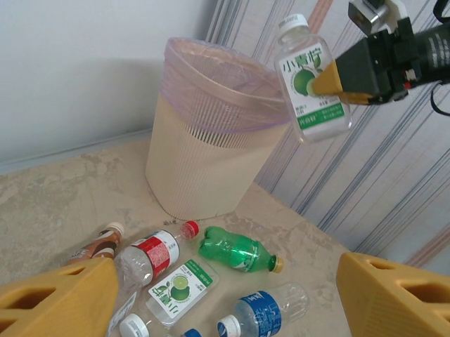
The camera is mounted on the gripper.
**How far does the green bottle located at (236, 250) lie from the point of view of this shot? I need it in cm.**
49.4 cm

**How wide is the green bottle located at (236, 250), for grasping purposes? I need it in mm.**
59 mm

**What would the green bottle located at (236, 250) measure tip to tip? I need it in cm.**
15.8 cm

